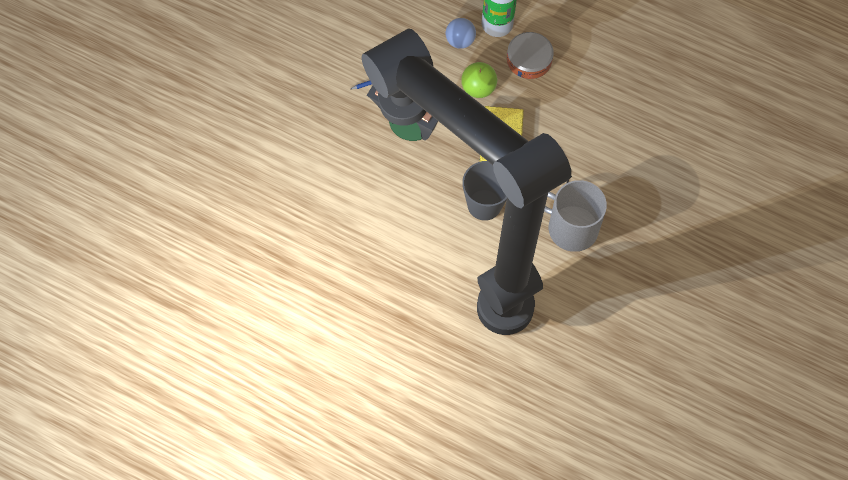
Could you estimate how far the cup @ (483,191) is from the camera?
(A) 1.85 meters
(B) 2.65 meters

(B)

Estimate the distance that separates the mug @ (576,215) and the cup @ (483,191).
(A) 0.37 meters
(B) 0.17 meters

(B)

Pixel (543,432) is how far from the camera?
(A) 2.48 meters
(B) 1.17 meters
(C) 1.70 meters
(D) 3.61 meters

(A)

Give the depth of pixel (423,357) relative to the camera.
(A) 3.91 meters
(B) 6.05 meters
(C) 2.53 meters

(C)

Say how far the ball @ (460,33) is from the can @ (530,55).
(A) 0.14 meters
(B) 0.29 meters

(A)

